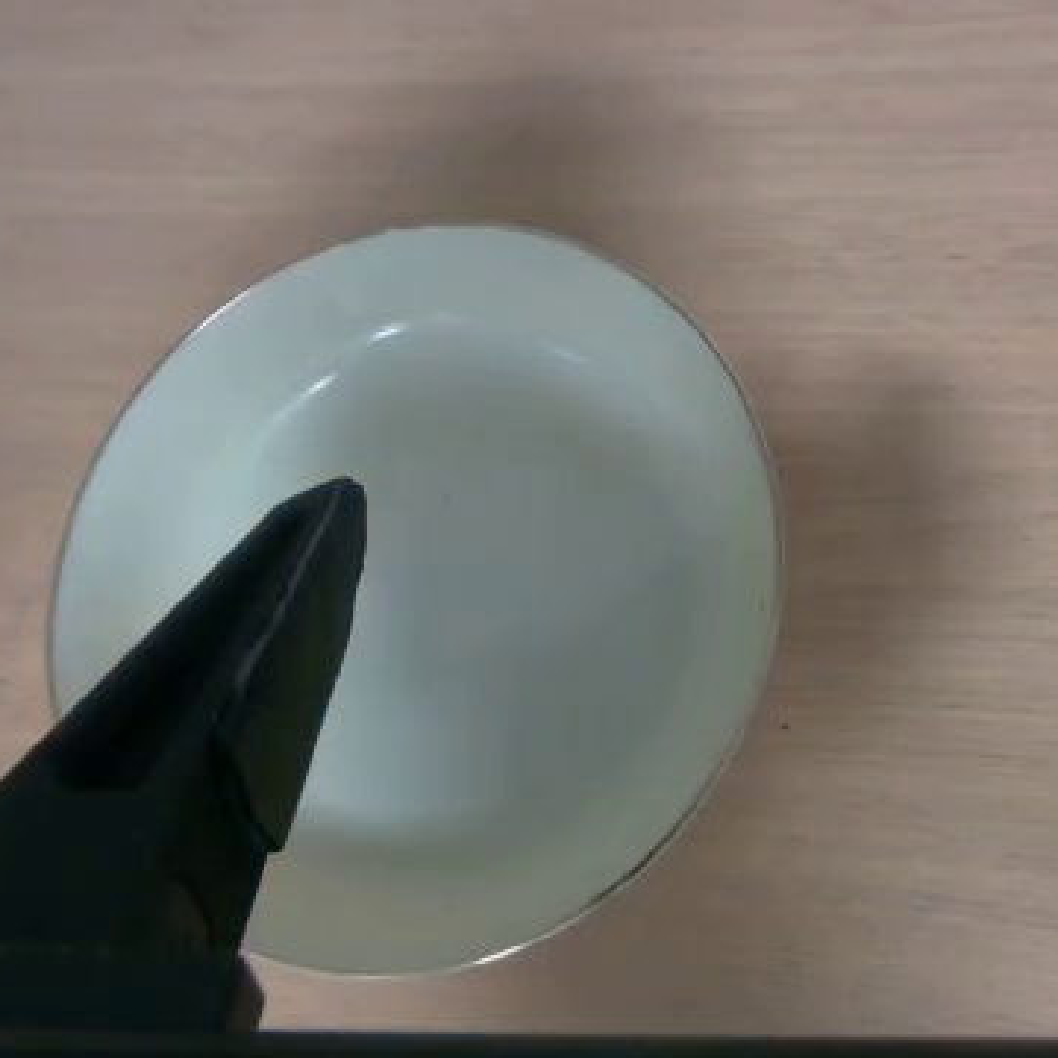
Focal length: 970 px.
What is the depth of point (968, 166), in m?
0.237
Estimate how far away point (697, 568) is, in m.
0.210
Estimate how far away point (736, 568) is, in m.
0.207
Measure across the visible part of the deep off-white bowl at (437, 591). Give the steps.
Real size ≈ 14.4 cm
Endpoints: (212, 315), (651, 853)
Size in pixels = √((651 − 212)² + (853 − 315)²) = 694 px
